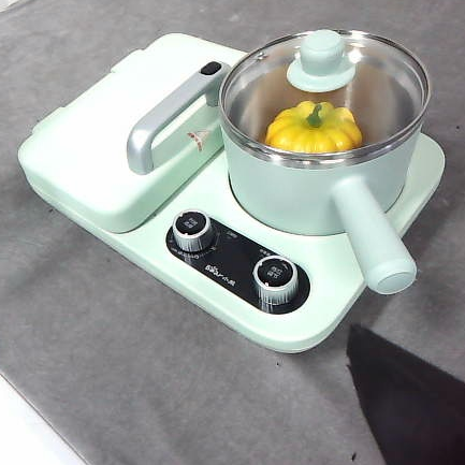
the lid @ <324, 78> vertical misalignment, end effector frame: 4.4 centimeters up
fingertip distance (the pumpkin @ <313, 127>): 32.9 centimeters
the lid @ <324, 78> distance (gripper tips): 28.8 centimeters
